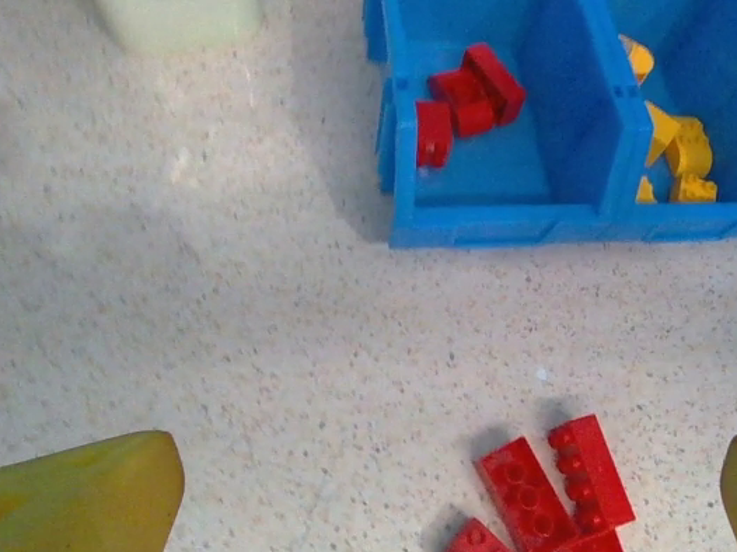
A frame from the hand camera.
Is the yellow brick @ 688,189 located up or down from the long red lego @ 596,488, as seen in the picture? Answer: Up.
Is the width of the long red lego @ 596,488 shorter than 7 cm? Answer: Yes.
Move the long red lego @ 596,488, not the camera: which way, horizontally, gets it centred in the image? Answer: Left.
